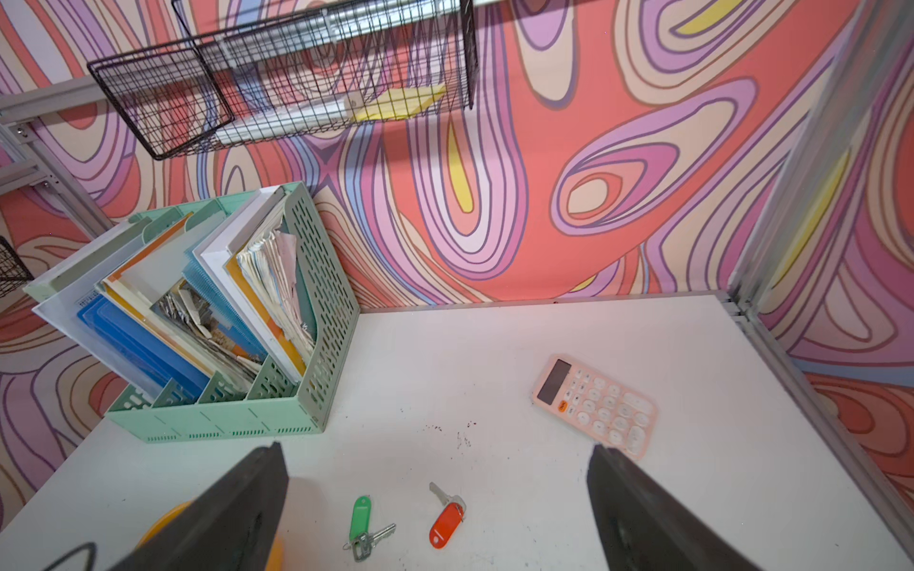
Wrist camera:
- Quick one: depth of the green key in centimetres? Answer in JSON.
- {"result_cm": 41}
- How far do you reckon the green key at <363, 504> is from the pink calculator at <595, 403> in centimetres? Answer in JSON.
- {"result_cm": 33}
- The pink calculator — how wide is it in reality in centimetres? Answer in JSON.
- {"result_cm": 8}
